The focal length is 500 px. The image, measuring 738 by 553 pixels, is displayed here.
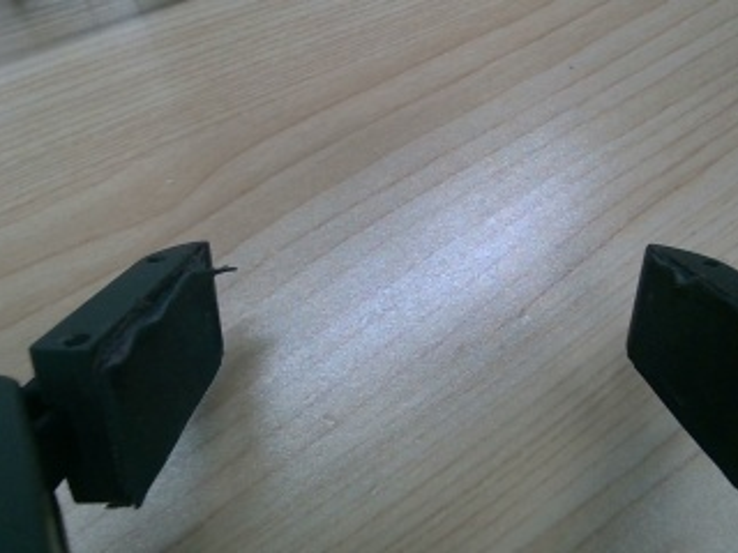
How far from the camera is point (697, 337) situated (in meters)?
0.078

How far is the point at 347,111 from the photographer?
0.462ft

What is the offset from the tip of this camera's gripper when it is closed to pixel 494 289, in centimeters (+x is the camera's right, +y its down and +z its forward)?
(1.5, 0.1, 0.8)

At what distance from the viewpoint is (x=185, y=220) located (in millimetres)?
125

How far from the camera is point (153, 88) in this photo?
14.3cm

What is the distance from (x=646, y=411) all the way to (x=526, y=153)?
0.072 m

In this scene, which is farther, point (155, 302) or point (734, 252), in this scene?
point (734, 252)

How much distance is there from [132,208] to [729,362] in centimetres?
12.9

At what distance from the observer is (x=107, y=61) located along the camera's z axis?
0.482 ft

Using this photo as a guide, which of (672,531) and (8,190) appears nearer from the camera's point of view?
(672,531)

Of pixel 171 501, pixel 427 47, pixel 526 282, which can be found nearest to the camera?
pixel 171 501

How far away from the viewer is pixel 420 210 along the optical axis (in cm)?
12.8

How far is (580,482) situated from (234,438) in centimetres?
7.2

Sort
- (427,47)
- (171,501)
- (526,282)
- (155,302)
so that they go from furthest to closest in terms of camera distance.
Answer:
(427,47), (526,282), (171,501), (155,302)

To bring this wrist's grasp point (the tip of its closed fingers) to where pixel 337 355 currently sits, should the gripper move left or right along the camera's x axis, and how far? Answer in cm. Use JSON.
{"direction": "left", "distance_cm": 2.2}

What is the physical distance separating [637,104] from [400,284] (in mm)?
93

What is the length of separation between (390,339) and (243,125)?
0.237 feet

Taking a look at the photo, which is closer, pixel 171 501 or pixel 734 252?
pixel 171 501

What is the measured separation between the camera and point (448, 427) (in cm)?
10.5

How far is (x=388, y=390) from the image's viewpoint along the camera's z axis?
10.8 centimetres

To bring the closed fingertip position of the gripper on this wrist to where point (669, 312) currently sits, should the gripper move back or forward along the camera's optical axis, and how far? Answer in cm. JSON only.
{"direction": "back", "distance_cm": 2.6}

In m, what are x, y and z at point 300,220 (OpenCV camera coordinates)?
(-0.017, -0.014, 0.126)

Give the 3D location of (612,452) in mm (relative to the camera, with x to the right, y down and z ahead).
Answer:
(51, 37, 103)

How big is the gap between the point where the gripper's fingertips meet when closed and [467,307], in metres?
0.011

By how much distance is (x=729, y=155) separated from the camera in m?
0.137

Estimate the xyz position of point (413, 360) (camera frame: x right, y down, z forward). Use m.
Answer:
(0.010, 0.019, 0.111)
